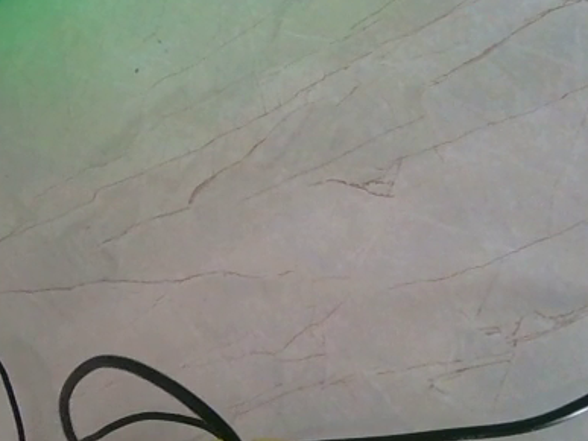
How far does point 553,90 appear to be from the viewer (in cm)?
14.8

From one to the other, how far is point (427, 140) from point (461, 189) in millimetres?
15

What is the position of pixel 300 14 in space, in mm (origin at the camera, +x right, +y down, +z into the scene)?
(1, -59, 174)

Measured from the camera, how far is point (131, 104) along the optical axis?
0.614 feet

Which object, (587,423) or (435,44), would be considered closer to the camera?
(587,423)

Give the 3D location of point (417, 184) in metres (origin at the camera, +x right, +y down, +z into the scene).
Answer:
(0.030, -0.009, 0.154)

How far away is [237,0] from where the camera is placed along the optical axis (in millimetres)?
182

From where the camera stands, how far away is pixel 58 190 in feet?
0.624

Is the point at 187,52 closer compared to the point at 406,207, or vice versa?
the point at 406,207

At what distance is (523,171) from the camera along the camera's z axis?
146mm

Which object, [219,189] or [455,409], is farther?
[219,189]

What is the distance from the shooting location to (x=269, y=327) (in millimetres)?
158

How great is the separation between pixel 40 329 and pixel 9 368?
17 millimetres

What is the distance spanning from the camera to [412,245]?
151mm

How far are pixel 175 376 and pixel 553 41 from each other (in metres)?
0.129

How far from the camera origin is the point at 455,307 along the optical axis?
145 mm

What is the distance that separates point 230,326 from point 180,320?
0.016 meters

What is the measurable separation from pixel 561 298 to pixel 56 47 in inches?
6.83

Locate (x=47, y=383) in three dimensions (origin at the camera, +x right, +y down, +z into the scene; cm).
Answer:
(-7.7, 5.1, 17.7)

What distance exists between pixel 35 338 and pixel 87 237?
0.120 feet

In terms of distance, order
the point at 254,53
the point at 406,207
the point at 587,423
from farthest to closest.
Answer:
the point at 254,53 → the point at 406,207 → the point at 587,423

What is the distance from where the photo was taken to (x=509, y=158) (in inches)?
5.83

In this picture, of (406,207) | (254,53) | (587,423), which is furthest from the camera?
(254,53)
